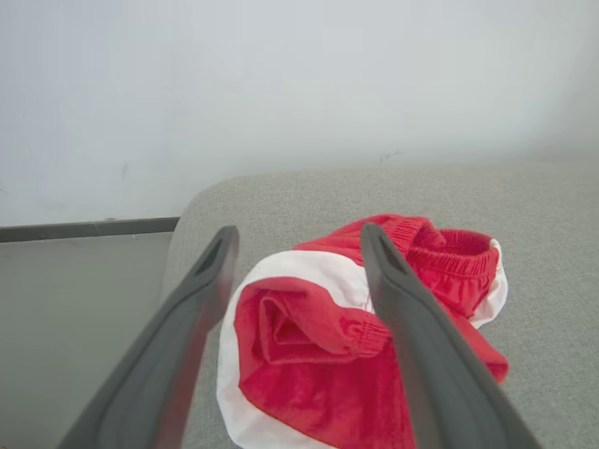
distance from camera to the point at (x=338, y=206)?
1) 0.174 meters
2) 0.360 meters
2

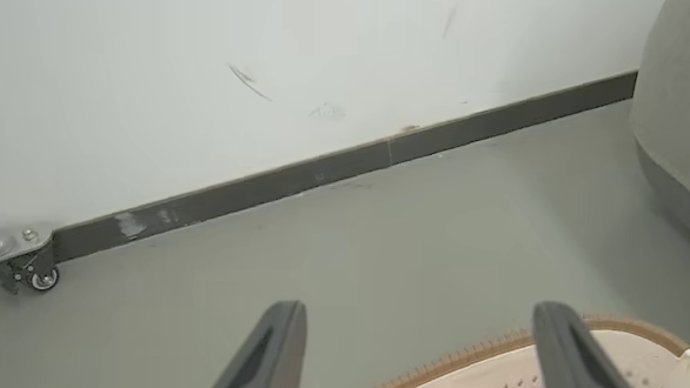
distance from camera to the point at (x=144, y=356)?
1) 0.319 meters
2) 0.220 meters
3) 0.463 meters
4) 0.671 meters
4

